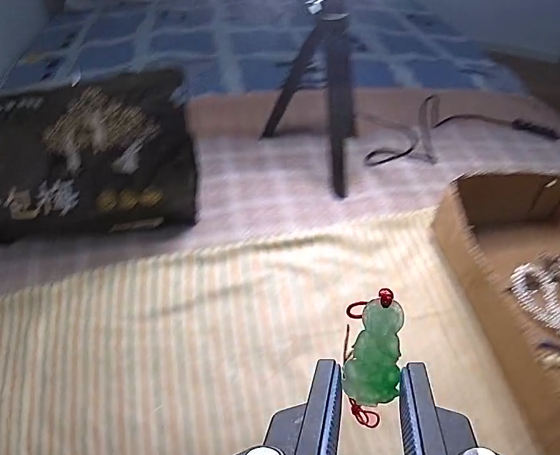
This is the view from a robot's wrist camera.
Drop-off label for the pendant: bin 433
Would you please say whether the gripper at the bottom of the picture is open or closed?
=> The gripper is partly open, with its jaws on either side of an object.
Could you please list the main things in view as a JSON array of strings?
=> ["green carved pendant with red cord", "gripper jaws", "striped cloth", "cardboard box", "beaded items", "black bag with a tree design", "black tripod-like stand", "black cable", "blue patterned fabric"]
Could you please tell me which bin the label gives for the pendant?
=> Bin 433
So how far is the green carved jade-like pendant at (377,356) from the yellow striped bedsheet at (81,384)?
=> 247 millimetres.
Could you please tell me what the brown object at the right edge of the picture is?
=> It is an open cardboard box with some beaded items inside.
